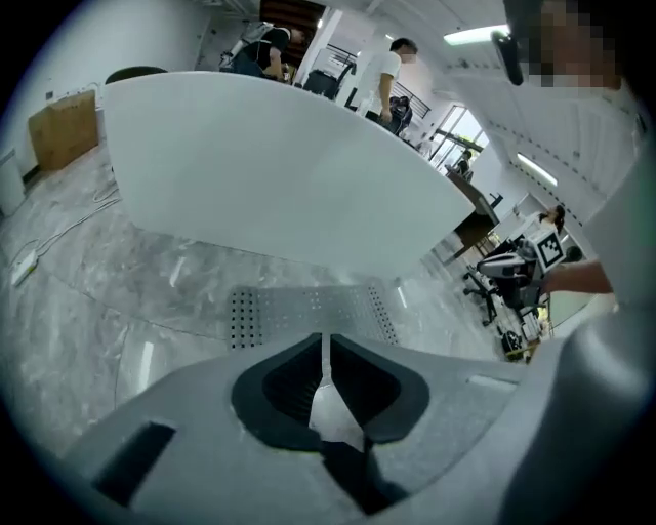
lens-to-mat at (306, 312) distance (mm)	557
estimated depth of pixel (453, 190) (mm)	452
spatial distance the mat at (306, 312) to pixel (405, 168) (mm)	586
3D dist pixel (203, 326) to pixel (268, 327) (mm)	206
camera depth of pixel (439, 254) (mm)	1543
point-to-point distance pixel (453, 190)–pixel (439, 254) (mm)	1374
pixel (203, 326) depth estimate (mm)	378
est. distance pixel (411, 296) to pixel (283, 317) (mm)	756
